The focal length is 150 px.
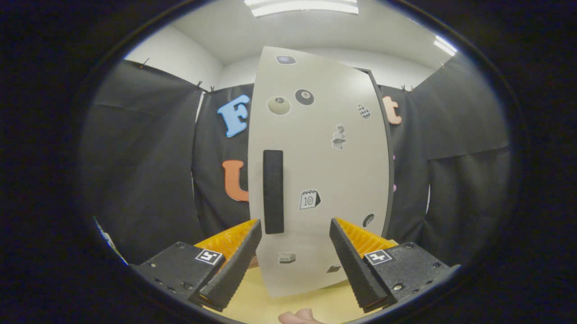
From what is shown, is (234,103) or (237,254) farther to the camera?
(234,103)

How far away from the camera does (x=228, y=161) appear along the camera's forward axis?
0.88 meters

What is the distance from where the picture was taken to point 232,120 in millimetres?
914

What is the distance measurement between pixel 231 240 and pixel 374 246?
0.377 feet

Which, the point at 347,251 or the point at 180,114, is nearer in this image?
the point at 347,251

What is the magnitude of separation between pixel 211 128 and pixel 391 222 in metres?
1.52

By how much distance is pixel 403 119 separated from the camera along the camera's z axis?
792mm

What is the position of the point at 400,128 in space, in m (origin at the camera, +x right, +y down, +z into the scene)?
(0.772, -0.288, 0.801)

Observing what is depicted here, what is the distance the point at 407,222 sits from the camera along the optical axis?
0.71 meters

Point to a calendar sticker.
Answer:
[309,199]

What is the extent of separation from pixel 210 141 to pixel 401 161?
1349mm

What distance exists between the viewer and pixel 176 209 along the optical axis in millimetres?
661

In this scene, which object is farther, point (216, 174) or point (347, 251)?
point (216, 174)

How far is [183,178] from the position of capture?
2.510ft

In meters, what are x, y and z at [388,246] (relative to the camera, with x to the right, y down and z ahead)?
(0.072, 0.072, 0.072)

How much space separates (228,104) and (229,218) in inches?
36.59

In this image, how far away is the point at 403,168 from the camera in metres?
0.78

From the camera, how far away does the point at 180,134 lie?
752 millimetres
